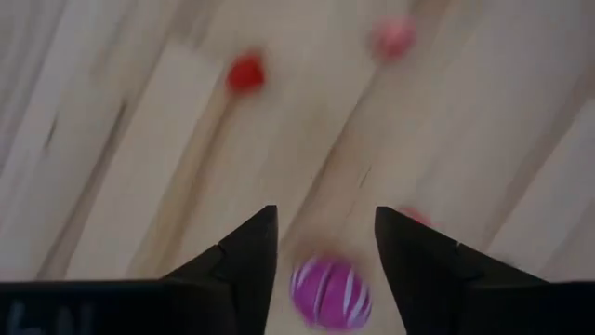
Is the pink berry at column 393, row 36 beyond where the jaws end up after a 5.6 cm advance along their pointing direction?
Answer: Yes.
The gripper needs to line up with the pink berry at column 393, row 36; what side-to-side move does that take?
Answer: About 5.1 cm to the right.
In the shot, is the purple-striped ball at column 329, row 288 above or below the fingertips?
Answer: The purple-striped ball at column 329, row 288 appears below the fingertips in the shot.
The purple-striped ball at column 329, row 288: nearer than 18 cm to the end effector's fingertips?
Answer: Yes.
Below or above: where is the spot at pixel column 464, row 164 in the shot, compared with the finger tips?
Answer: In the shot, the spot at pixel column 464, row 164 is above the finger tips.
